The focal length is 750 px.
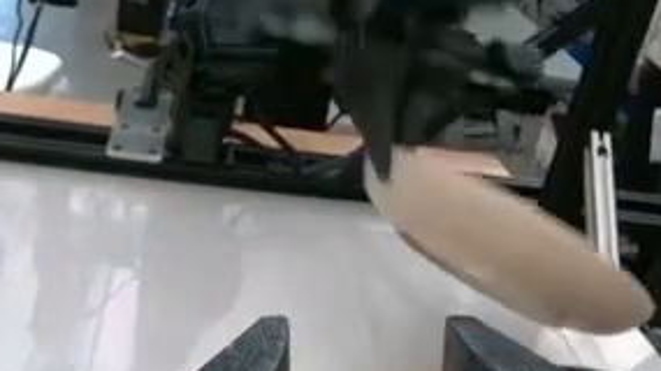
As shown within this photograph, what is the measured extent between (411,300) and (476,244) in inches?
6.68

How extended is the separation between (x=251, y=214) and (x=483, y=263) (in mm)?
284

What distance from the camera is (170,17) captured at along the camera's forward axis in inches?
26.33

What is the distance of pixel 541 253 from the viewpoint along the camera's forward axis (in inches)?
16.34

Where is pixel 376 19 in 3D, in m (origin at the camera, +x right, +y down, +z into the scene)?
(0.026, -0.093, 0.433)

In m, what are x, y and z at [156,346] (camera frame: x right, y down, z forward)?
(-0.112, 0.103, 0.473)

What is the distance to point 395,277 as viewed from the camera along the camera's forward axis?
610 mm

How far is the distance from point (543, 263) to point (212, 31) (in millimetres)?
363

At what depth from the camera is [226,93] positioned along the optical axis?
2.305 feet

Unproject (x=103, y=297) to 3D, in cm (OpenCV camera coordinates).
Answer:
(-15.7, 7.8, 50.8)

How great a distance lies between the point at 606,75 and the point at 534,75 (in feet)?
0.980

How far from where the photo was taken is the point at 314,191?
0.720 metres

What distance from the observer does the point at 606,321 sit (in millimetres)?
432

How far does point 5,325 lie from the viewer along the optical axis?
463 millimetres

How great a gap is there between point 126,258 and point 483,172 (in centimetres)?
44.7

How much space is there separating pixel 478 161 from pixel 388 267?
319 mm

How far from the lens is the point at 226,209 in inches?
25.94

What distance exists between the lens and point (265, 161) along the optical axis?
0.746 metres
